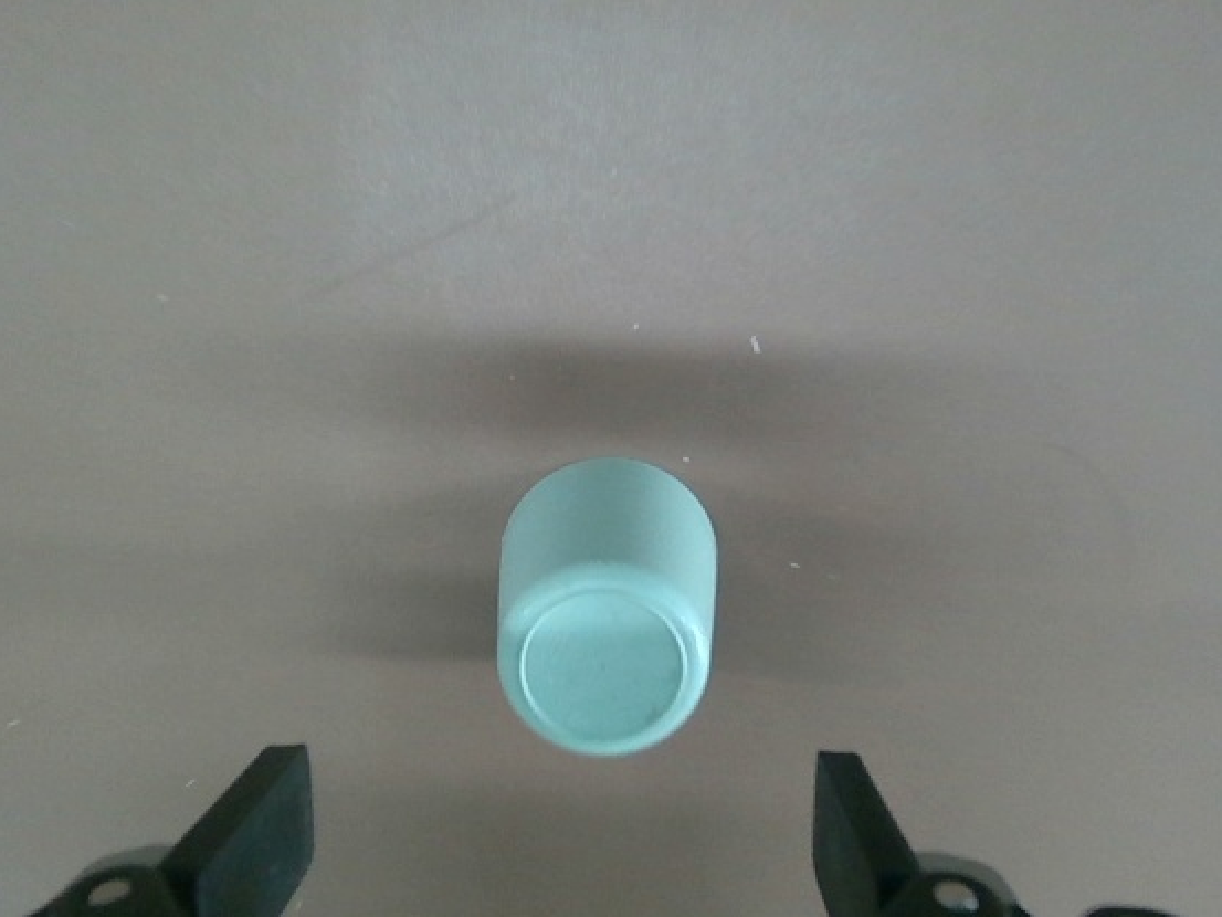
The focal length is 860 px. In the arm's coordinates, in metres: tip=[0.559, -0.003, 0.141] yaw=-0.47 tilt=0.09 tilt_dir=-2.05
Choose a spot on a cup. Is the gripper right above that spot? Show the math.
Cup: at (608, 608)
Going straight down, the gripper lands at: (584, 645)
Gap right in the picture ~ 0.007 m
Gap up in the picture ~ 0.011 m
Picture right, in the arm's axes = (cos(yaw), sin(yaw)) = (cos(-0.47), sin(-0.47)) = (0.892, -0.453)
Picture up, in the arm's axes = (-sin(yaw), cos(yaw)) = (0.453, 0.892)
Move = gap right * picture right + gap up * picture up = 0.007 * (0.892, -0.453) + 0.011 * (0.453, 0.892) = (0.011, 0.007) m
Target = tip + move = (0.559, -0.003) + (0.011, 0.007) = (0.570, 0.004) m
Distance to move = sqrt(0.011**2 + 0.007**2) = 0.013 m
Lined up (within 0.02 m)? 0.013 < 0.02, so yes
